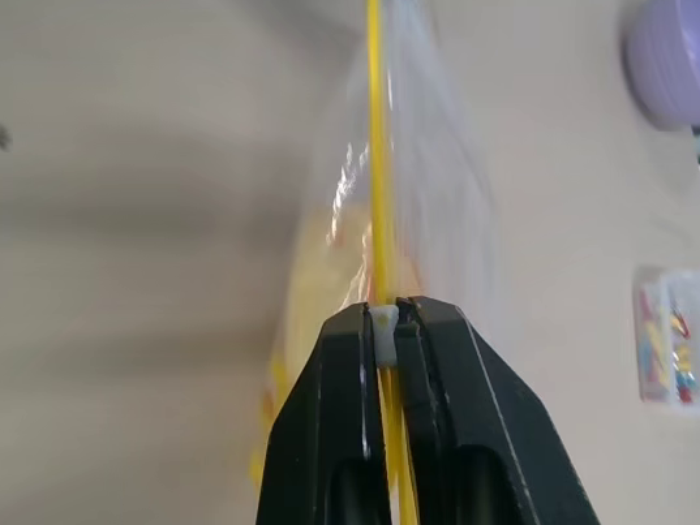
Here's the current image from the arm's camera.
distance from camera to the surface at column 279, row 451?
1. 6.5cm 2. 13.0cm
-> 1.
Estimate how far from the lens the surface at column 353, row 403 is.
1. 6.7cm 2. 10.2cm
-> 1.
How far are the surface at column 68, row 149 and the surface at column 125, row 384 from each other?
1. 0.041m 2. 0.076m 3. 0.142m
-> 2.
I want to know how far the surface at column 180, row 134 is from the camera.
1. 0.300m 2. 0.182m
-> 2.
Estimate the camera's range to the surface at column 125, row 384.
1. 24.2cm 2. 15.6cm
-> 2.
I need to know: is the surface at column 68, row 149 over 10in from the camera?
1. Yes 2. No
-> 2.
